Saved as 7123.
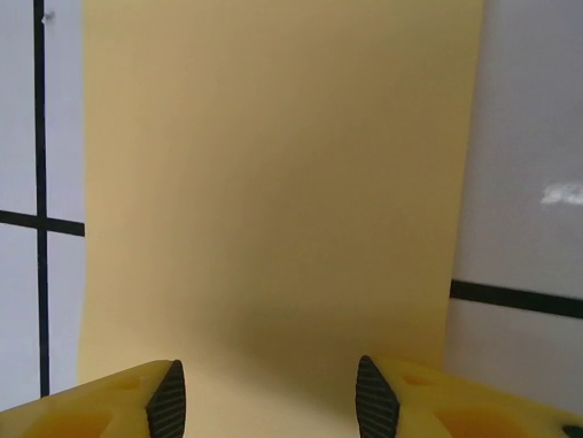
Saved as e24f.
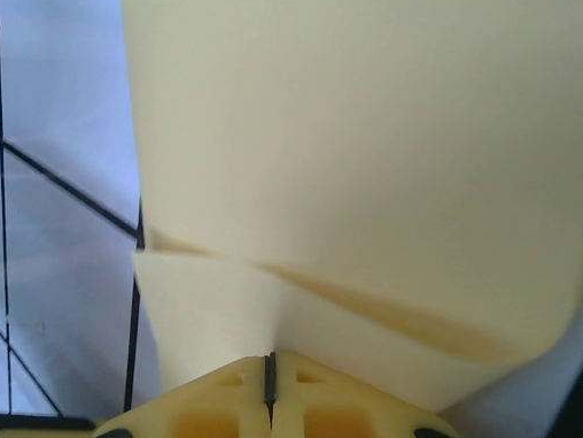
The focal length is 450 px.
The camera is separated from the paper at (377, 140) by 2.9 in.
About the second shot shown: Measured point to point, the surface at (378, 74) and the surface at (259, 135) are 1.1 in apart.
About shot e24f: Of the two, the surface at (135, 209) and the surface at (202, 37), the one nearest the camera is the surface at (202, 37).
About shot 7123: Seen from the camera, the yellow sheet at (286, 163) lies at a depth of 4.0 in.
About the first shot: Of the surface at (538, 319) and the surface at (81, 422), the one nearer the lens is the surface at (81, 422).
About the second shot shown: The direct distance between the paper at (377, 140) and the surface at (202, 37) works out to 1.8 in.
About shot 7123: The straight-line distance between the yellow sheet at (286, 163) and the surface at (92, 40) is 2.4 in.
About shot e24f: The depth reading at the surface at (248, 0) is 3.4 in.
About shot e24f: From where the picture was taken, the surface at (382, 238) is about 3.0 in away.
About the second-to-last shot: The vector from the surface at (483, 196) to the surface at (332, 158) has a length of 1.2 in.
